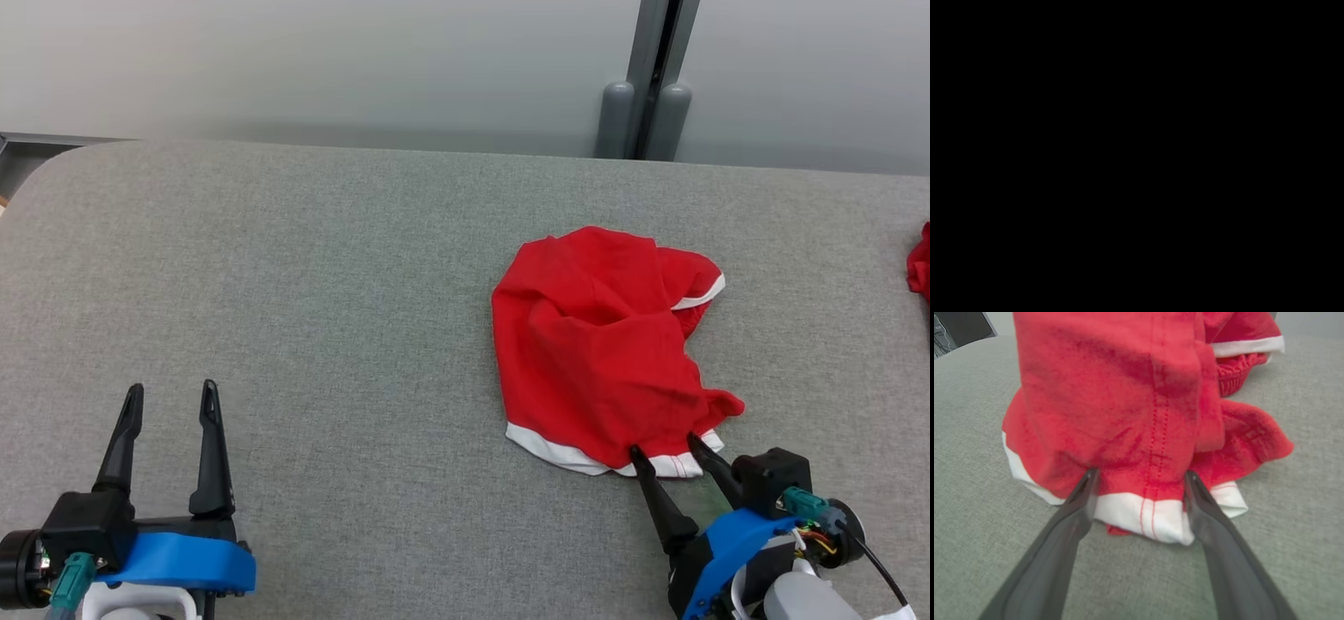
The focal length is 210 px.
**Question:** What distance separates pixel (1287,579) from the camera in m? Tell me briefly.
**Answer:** Somewhere near 0.081 meters.

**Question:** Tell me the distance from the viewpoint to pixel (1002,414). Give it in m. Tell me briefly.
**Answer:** Somewhere near 0.191 meters.

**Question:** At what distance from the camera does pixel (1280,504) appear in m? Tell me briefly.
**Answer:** Roughly 0.099 meters.

